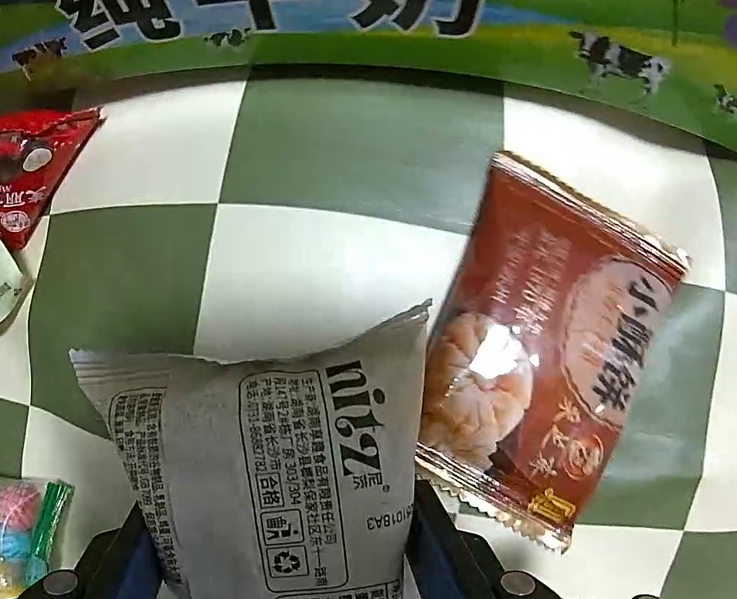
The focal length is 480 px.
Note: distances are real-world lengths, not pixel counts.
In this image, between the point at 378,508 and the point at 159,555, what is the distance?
49 mm

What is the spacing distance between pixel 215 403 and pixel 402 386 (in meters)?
0.039

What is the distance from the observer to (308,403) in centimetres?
9.5

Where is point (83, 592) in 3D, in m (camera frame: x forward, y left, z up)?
(0.061, 0.048, -0.050)

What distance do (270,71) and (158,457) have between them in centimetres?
13.1

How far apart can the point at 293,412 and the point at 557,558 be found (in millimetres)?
96

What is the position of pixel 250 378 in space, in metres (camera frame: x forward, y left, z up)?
(0.097, 0.024, -0.016)

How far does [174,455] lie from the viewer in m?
0.089

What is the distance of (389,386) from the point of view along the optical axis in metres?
0.098

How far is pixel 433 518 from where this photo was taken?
9.5 centimetres

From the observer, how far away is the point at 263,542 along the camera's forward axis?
0.090 m

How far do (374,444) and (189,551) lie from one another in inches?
1.83

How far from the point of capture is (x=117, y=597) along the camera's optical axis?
0.205ft

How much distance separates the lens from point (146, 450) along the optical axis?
88 millimetres

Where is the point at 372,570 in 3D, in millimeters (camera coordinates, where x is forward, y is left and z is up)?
(94, -3, -59)

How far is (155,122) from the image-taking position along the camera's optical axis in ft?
0.495

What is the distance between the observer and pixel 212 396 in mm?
94

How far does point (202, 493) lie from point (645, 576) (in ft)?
0.471
